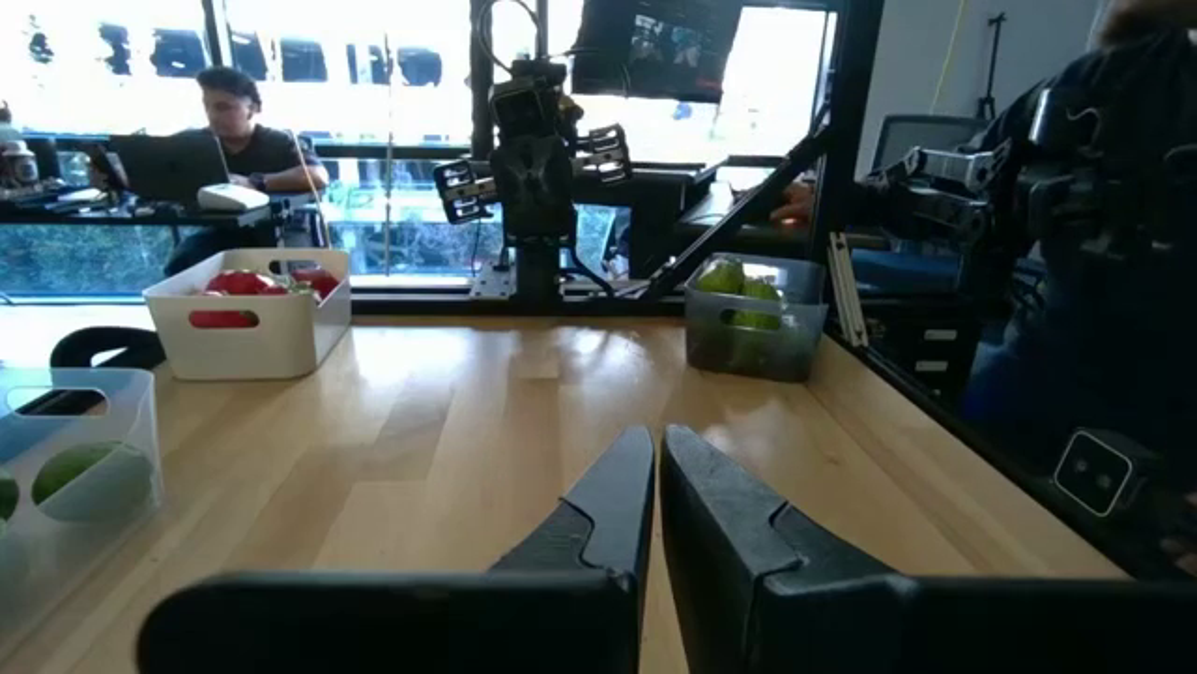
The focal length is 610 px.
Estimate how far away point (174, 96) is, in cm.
313.1
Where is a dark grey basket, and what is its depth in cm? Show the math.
Position in the image: (767, 354)
Endpoints: (686, 310), (824, 324)
Apparent span = sqrt((824 - 686)^2 + (324 - 310)^2) = 139 px
Real span: about 13.2 cm
Depth = focal length * real span / apparent span = 610 * 13.2 / 139 = 57.9 cm
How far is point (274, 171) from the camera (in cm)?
256.8
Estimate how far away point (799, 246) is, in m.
0.829
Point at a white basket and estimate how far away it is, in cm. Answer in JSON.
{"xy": [281, 349], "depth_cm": 55.7}
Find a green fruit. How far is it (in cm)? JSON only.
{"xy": [81, 457], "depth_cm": 34.2}
